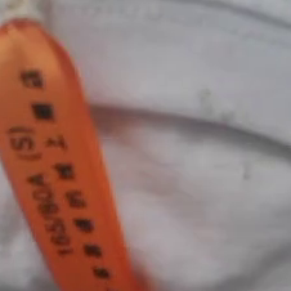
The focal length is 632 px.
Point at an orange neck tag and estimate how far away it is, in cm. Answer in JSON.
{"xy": [50, 158], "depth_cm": 9.5}
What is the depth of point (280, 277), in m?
0.11
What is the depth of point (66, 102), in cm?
9.1
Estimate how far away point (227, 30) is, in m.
0.10
